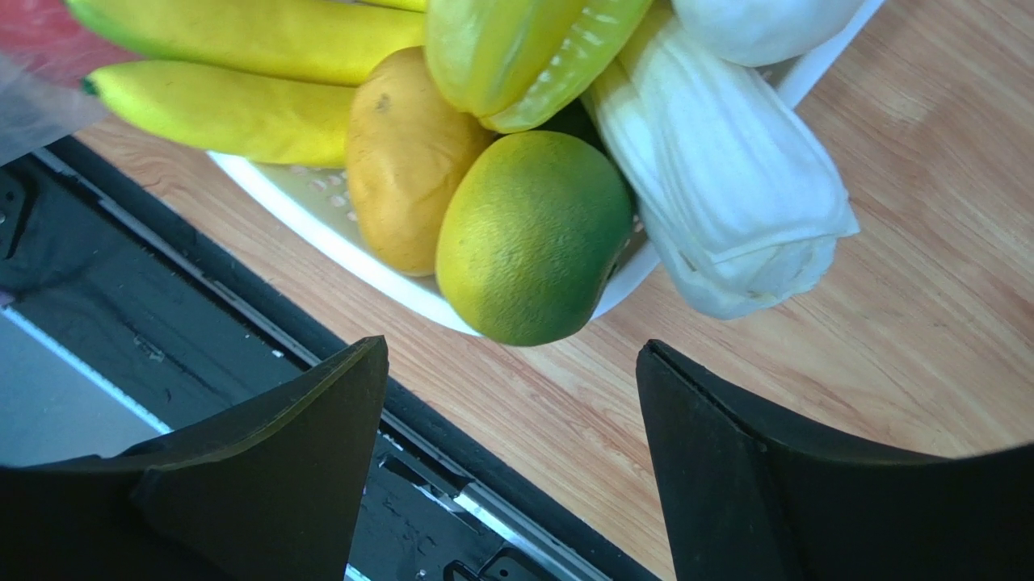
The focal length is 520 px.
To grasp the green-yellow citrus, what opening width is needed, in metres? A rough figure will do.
About 0.05 metres.

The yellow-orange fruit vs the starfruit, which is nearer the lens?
The starfruit.

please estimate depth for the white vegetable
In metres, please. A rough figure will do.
About 0.13 metres.

